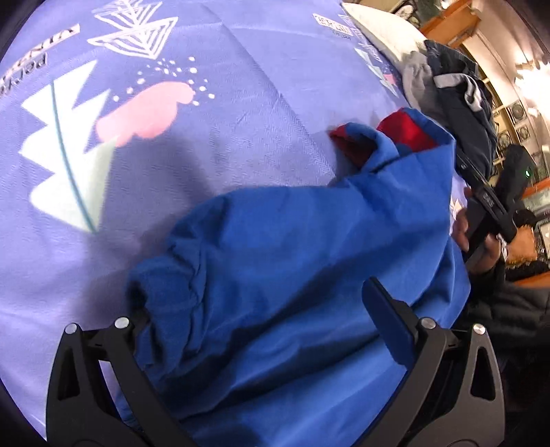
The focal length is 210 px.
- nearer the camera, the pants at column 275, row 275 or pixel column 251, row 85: The pants at column 275, row 275.
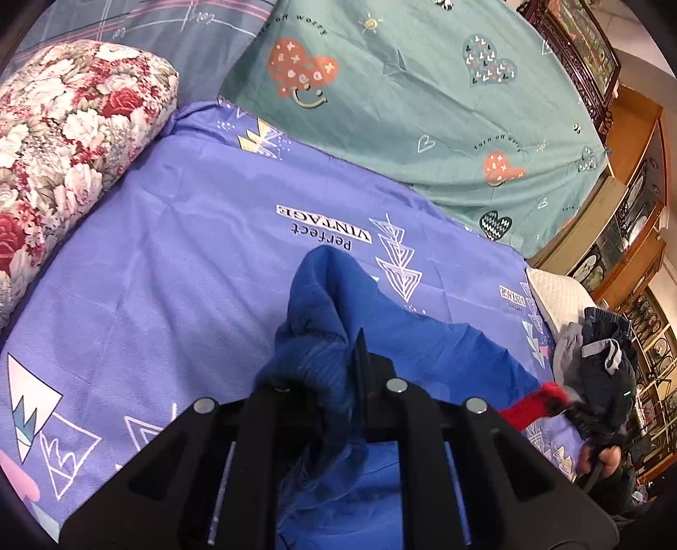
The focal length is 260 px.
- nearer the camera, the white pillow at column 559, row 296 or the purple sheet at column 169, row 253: The purple sheet.
